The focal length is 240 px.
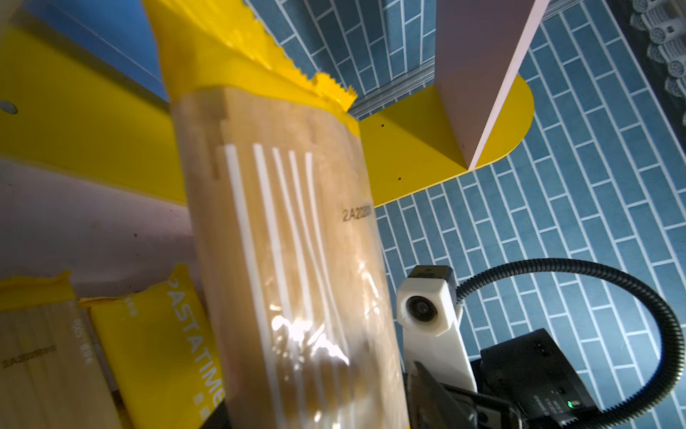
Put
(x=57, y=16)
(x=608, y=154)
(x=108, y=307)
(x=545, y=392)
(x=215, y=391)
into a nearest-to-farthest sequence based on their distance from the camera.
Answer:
(x=57, y=16), (x=545, y=392), (x=108, y=307), (x=215, y=391), (x=608, y=154)

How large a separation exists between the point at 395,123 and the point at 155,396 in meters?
0.572

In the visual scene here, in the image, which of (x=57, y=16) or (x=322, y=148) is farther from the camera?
(x=57, y=16)

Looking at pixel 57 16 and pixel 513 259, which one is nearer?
pixel 57 16

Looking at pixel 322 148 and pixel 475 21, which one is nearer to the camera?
pixel 322 148

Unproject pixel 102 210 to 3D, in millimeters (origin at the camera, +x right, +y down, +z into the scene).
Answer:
(-225, -22, 234)

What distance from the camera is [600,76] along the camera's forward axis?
0.554 meters

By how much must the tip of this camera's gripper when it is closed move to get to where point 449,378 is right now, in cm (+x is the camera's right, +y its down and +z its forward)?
(7.8, 3.8, 6.6)

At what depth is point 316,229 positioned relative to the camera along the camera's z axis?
0.067m

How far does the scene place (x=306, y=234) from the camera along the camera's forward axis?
0.064m

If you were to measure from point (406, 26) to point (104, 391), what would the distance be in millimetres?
722

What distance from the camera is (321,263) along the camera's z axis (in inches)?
2.61

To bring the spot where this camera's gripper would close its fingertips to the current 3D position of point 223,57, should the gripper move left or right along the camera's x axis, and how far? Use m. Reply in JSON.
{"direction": "left", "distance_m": 0.024}

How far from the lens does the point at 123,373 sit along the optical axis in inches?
7.74

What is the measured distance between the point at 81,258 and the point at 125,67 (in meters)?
0.162

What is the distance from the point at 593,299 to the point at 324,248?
2.565ft

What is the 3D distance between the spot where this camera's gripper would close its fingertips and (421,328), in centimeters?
7.8

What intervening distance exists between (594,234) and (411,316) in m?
0.680

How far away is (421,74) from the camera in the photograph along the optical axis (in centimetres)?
66.8

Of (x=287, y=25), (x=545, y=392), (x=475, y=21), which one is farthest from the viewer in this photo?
(x=287, y=25)

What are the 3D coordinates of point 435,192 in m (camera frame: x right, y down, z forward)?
(0.283, -0.107, 0.669)

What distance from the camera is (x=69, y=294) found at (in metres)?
0.183

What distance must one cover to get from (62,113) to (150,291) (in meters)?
0.169

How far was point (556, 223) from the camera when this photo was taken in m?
0.575

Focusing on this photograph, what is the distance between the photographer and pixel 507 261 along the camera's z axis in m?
0.607

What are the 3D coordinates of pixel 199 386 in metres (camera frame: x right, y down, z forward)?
(-0.130, 0.136, 0.232)

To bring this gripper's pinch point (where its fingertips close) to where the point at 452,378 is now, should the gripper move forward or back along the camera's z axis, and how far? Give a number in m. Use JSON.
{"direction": "forward", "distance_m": 0.065}
